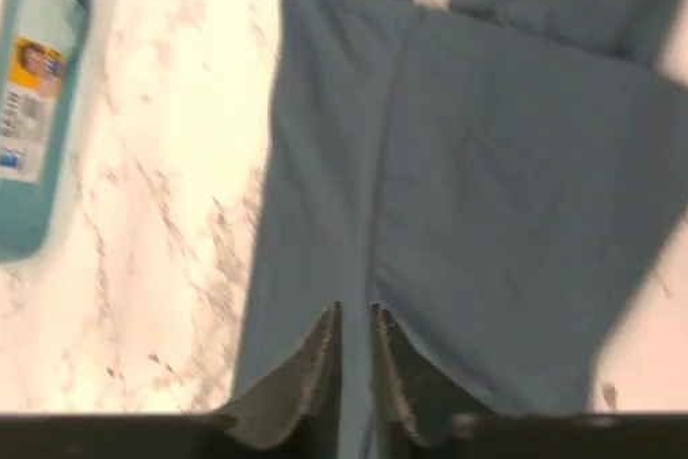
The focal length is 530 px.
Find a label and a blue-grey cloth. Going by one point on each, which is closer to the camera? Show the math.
Label: at (37, 65), depth ≈ 47.0 cm
Blue-grey cloth: at (487, 163), depth ≈ 31.5 cm
Compare the depths: 31.5 < 47.0
Closer to the camera: blue-grey cloth
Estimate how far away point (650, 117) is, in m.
0.27
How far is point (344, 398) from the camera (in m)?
0.36
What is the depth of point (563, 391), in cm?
29.0
